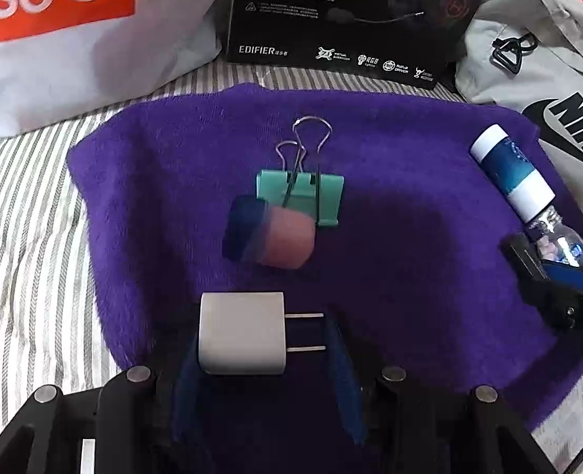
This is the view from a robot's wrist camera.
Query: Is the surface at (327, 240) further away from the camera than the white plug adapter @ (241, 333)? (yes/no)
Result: Yes.
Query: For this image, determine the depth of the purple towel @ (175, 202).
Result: 15 centimeters.
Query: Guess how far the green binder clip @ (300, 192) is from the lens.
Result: 15 centimeters.
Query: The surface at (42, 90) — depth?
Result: 13 centimeters.
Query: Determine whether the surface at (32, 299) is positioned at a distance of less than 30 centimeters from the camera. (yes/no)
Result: Yes.
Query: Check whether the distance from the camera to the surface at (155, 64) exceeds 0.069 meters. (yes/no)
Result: Yes.
